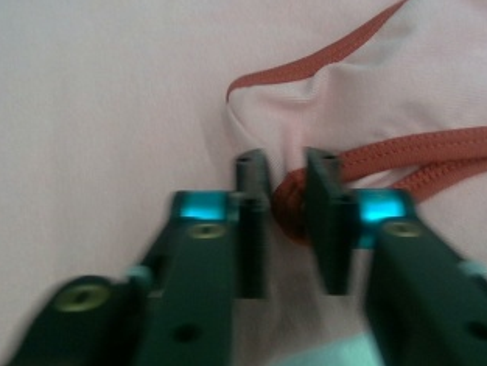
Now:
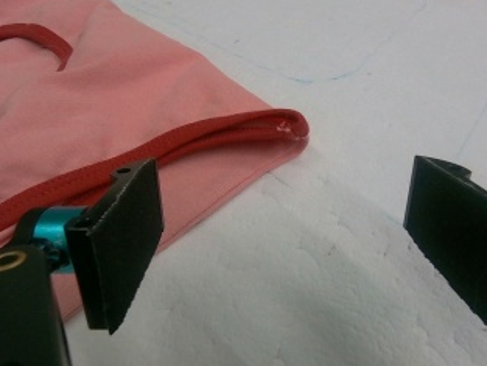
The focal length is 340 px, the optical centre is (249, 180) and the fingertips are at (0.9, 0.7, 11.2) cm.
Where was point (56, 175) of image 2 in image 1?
[450, 127]
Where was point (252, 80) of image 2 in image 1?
out of view
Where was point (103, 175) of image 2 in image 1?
out of view
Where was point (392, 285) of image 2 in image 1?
out of view
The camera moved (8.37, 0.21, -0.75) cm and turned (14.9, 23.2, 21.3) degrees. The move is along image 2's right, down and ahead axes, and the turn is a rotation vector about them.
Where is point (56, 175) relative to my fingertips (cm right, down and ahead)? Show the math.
Same point in image 1: (450, 127)
Lens distortion: small
With the camera's turn undone = (450, 127) rotated by (-14.9, -23.2, -21.3) degrees = (281, 180)
Parallax in x = 281 − 56 = 225 px
Pixels from centre = 281 − 249 = 32 px
Depth = (focal length × move right − pixels from centre × move ahead) ÷ parallax = (340 × 8.37 − 32 × (-0.75)) ÷ 225 = (2845.8 − (-24)) ÷ 225 = 2869.8 ÷ 225 = 12.8 cm
Right of the camera = (x − centre x) × depth ÷ focal length = (56 − 249) × 12.8 ÷ 340 = -7.3 cm
Down from the camera = (y − centre y) × depth ÷ focal length = (175 − 180) × 12.8 ÷ 340 = -0.2 cm
Offset = (right, down, depth) − fingertips = (-7.3, -0.2, 12.8) − (0.9, 0.7, 11.2) = (-8.2, -0.9, 1.6) cm
Between the fingers? no
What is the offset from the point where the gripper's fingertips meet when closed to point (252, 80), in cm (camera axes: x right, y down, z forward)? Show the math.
Same point in image 1: out of view, so can't triangulate
Depth by eye ≈ 19.6 cm
Right of the camera = (x − centre x) × depth ÷ focal length = (252 − 249) × 19.6 ÷ 340 = 0.2 cm
Down from the camera = (y − centre y) × depth ÷ focal length = (80 − 180) × 19.6 ÷ 340 = -5.8 cm
Offset = (right, down, depth) − fingertips = (0.2, -5.8, 19.6) − (0.9, 0.7, 11.2) = (-0.7, -6.5, 8.4) cm
Between the fingers? no
